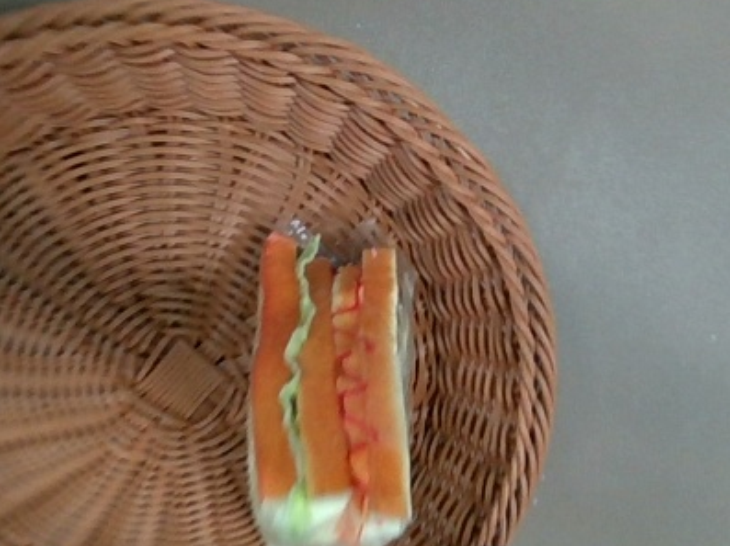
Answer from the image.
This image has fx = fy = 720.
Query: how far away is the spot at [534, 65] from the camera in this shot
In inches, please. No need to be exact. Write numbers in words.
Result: twelve inches
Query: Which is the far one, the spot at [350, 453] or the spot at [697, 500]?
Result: the spot at [697, 500]
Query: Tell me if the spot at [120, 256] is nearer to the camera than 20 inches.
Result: yes
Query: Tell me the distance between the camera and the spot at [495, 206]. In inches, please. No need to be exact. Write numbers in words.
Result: ten inches
